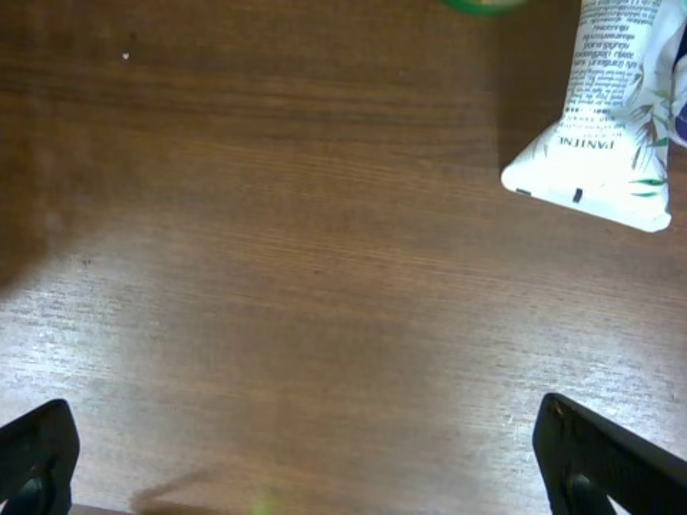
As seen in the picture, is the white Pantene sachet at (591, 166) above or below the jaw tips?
Above

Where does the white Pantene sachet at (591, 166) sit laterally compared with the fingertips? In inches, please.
Right: 5.0 in

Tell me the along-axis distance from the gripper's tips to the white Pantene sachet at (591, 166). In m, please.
0.131 m

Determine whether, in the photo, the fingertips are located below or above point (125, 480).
Above

